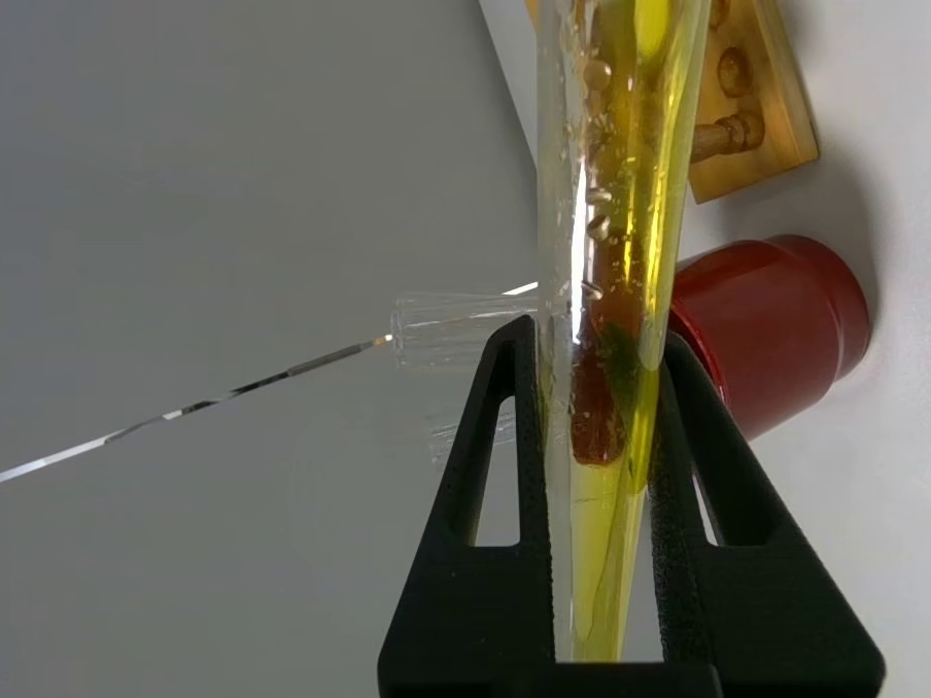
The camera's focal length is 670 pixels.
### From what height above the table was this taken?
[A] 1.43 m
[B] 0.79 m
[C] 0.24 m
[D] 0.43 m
C

